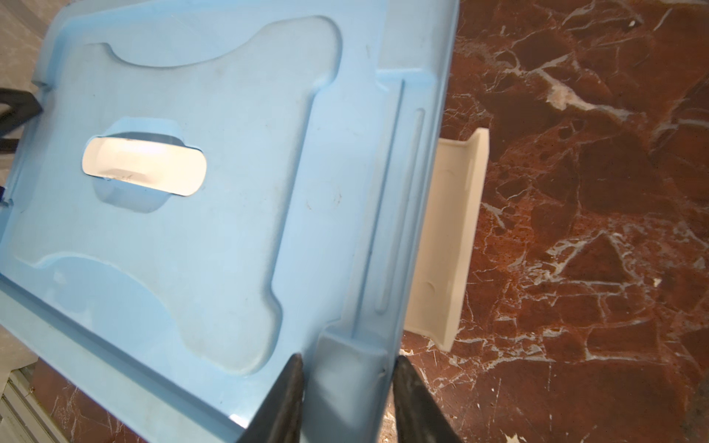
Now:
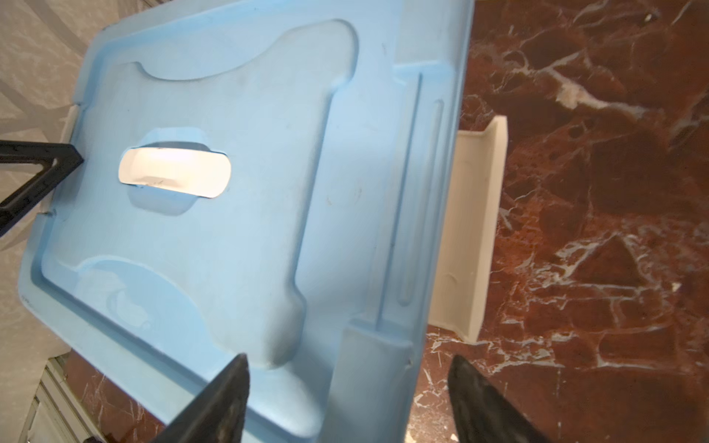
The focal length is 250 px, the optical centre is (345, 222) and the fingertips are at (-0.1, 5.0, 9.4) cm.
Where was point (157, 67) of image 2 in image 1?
[128, 50]
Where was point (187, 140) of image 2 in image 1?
[159, 132]
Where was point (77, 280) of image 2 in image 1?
[36, 278]
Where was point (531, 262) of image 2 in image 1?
[523, 260]
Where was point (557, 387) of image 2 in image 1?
[548, 381]
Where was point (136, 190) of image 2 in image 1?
[102, 183]
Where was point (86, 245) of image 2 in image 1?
[47, 240]
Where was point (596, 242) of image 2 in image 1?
[584, 240]
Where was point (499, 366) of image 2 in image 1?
[493, 362]
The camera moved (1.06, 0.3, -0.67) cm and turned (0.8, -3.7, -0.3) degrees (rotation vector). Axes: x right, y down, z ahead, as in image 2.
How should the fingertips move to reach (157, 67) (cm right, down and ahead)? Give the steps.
Match in image 1: (128, 50)
Lens distortion: small
Without the rotation = (128, 50) rotated by (-0.8, 3.7, 0.3) degrees = (157, 63)
Shift in y = 63 - 67 = -4 px, too small to triangulate
Estimated depth: about 18.1 cm
Right of the camera: about -13.6 cm
Down from the camera: about -10.6 cm
Offset = (right, down, depth) - fingertips = (-13.6, -10.6, 18.1) - (-0.1, 5.0, 9.4) = (-13.5, -15.6, 8.7) cm
Between the fingers? no
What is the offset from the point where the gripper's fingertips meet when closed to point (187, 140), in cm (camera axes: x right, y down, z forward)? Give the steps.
Match in image 1: (159, 132)
Lens distortion: small
Without the rotation = (159, 132) rotated by (-0.8, 3.7, 0.3) degrees = (184, 139)
Shift in x = 184 - 187 = -3 px, too small to triangulate
Estimated depth: about 15.4 cm
Right of the camera: about -9.7 cm
Down from the camera: about -4.8 cm
Offset = (right, down, depth) - fingertips = (-9.7, -4.8, 15.4) - (-0.1, 5.0, 9.4) = (-9.6, -9.8, 6.0) cm
Between the fingers? no
